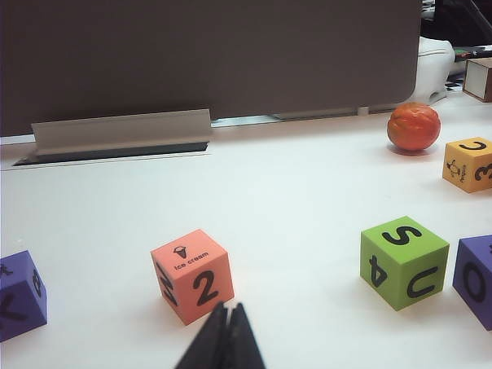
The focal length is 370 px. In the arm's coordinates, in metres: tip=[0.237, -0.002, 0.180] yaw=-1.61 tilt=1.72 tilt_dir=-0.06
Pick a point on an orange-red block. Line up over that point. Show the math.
Orange-red block: pixel (191, 264)
Spot straight below the gripper: below the picture
Gap right in the picture ≈ -0.066 m
Gap up in the picture ≈ 0.181 m
Picture right, in the arm's axes = (cos(yaw), sin(yaw)) = (cos(-1.61), sin(-1.61)) = (-0.039, -0.999)
Picture up, in the arm's axes = (-sin(yaw), cos(yaw)) = (0.999, -0.039)
Move = gap right × picture right + gap up × picture up = -0.066 × (-0.039, -0.999) + 0.181 × (0.999, -0.039) = (0.183, 0.059) m
New position = tip + move = (0.237, -0.002) + (0.183, 0.059) = (0.420, 0.057) m
Length of the move = √(0.183² + 0.059²) = 0.192 m
Lined up before moving (within 0.02 m)? 0.192 ≥ 0.02, so no
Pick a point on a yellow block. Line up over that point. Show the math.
Yellow block: pixel (475, 162)
Spot straight below the gripper: below the picture
Gap right in the picture ≈ 0.247 m
Gap up in the picture ≈ 0.349 m
Picture right, in the arm's axes = (cos(yaw), sin(yaw)) = (cos(-1.61), sin(-1.61)) = (-0.039, -0.999)
Picture up, in the arm's axes = (-sin(yaw), cos(yaw)) = (0.999, -0.039)
Move = gap right × picture right + gap up × picture up = 0.247 × (-0.039, -0.999) + 0.349 × (0.999, -0.039) = (0.339, -0.260) m
New position = tip + move = (0.237, -0.002) + (0.339, -0.260) = (0.576, -0.262) m
Length of the move = √(0.339² + (-0.260)²) = 0.427 m
Lined up before moving (within 0.02 m)? 0.427 ≥ 0.02, so no
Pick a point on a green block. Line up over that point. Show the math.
Green block: pixel (402, 256)
Spot straight below the gripper: below the picture
Gap right in the picture ≈ 0.106 m
Gap up in the picture ≈ 0.175 m
Picture right, in the arm's axes = (cos(yaw), sin(yaw)) = (cos(-1.61), sin(-1.61)) = (-0.039, -0.999)
Picture up, in the arm's axes = (-sin(yaw), cos(yaw)) = (0.999, -0.039)
Move = gap right × picture right + gap up × picture up = 0.106 × (-0.039, -0.999) + 0.175 × (0.999, -0.039) = (0.171, -0.113) m
New position = tip + move = (0.237, -0.002) + (0.171, -0.113) = (0.408, -0.115) m
Length of the move = √(0.171² + (-0.113)²) = 0.205 m
Lined up before moving (within 0.02 m)? 0.205 ≥ 0.02, so no
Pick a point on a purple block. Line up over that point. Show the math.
Purple block: pixel (22, 289)
Spot straight below the gripper: below the picture
Gap right in the picture ≈ -0.209 m
Gap up in the picture ≈ 0.173 m
Picture right, in the arm's axes = (cos(yaw), sin(yaw)) = (cos(-1.61), sin(-1.61)) = (-0.039, -0.999)
Picture up, in the arm's axes = (-sin(yaw), cos(yaw)) = (0.999, -0.039)
Move = gap right × picture right + gap up × picture up = -0.209 × (-0.039, -0.999) + 0.173 × (0.999, -0.039) = (0.181, 0.202) m
New position = tip + move = (0.237, -0.002) + (0.181, 0.202) = (0.418, 0.200) m
Length of the move = √(0.181² + 0.202²) = 0.271 m
Lined up before moving (within 0.02 m)? 0.271 ≥ 0.02, so no
